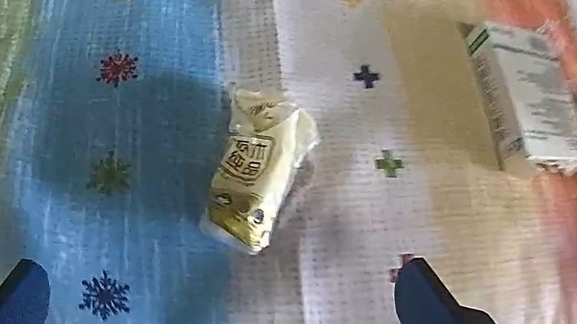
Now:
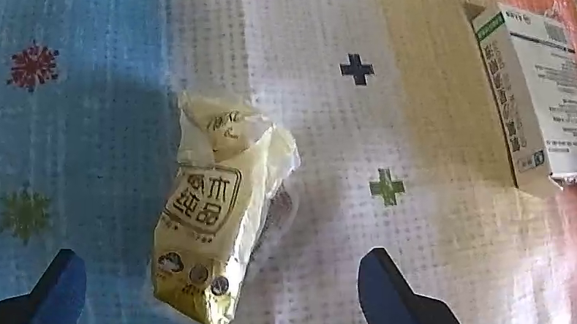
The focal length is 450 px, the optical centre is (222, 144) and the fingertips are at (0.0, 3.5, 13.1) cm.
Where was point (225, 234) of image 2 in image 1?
[262, 180]
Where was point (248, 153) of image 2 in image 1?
[280, 126]
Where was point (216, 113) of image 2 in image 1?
[256, 104]
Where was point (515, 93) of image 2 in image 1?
[500, 93]
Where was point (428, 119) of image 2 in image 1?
[425, 115]
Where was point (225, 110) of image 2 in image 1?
[264, 101]
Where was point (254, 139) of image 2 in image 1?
[285, 117]
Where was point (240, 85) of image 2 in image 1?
[275, 86]
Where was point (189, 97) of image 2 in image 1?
[236, 92]
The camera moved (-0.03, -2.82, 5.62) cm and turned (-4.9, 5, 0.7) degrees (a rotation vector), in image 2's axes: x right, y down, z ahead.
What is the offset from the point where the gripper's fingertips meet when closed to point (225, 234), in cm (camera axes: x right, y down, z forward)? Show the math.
In image 1: (262, 180)
Lens distortion: small
With the camera's turn undone = (262, 180) rotated by (4.9, -5, -0.7) degrees = (223, 141)
Shift in y = 141 - 234 = -93 px
Pixels from centre = 141 - 144 = -3 px
Depth = (focal length * move down - pixels from centre * move ahead) / shift = (450 * (-2.82) - (-3) * 5.62) / (-93) = (-1269 - (-16.86)) / (-93) = -1252.14 / (-93) = 13.5 cm
Right of the camera = (x - centre x) * depth / focal length = (225 - 222) * 13.5 / 450 = 0.1 cm
Down from the camera = (y - centre y) * depth / focal length = (234 - 144) * 13.5 / 450 = 2.7 cm
From the fingertips = (right, down, depth) - fingertips = (0.1, 2.7, 13.5) - (0.0, 3.5, 13.1) = (0.1, -0.8, 0.4) cm
Would the fingertips close on that exact spot? maybe
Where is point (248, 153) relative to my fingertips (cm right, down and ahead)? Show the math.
In image 1: (280, 126)
Lens distortion: small
With the camera's turn undone = (280, 126) rotated by (4.9, -5, -0.7) degrees = (240, 87)
Shift in y = 87 - 153 = -66 px
Pixels from centre = 87 - 144 = -57 px
Depth = (focal length * move down - pixels from centre * move ahead) / shift = (450 * (-2.82) - (-57) * 5.62) / (-66) = (-1269 - (-320.34)) / (-66) = -948.66 / (-66) = 14.4 cm
Right of the camera = (x - centre x) * depth / focal length = (248 - 222) * 14.4 / 450 = 0.8 cm
Down from the camera = (y - centre y) * depth / focal length = (153 - 144) * 14.4 / 450 = 0.3 cm
From the fingertips = (right, down, depth) - fingertips = (0.8, 0.3, 14.4) - (0.0, 3.5, 13.1) = (0.8, -3.2, 1.3) cm
Would the fingertips close on that exact spot? no
